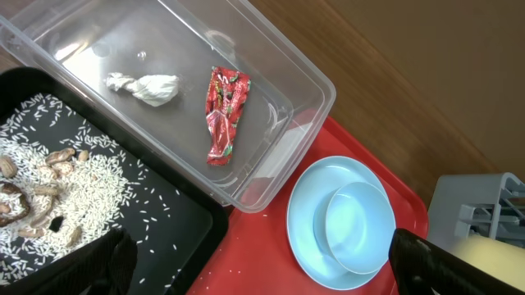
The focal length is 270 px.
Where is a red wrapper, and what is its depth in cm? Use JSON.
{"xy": [228, 88], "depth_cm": 36.1}
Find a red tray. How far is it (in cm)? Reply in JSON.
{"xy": [252, 266], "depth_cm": 33.6}
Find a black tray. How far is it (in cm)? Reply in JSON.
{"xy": [194, 229], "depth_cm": 31.9}
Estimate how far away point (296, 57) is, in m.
0.307
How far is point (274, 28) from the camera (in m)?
0.300
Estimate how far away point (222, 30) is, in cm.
35.5
